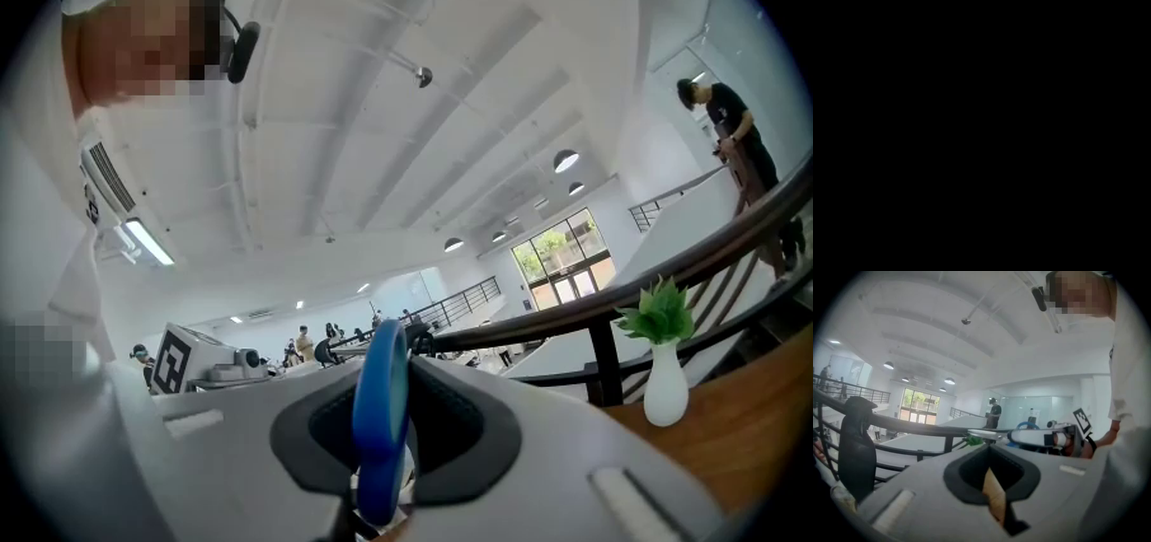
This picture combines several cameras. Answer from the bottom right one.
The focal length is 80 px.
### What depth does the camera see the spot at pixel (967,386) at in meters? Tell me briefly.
From the lens, the spot at pixel (967,386) is about 4.74 meters away.

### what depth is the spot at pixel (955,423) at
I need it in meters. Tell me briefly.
The spot at pixel (955,423) has a depth from the camera of 2.04 meters.

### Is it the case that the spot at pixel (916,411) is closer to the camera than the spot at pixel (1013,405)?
Nope.

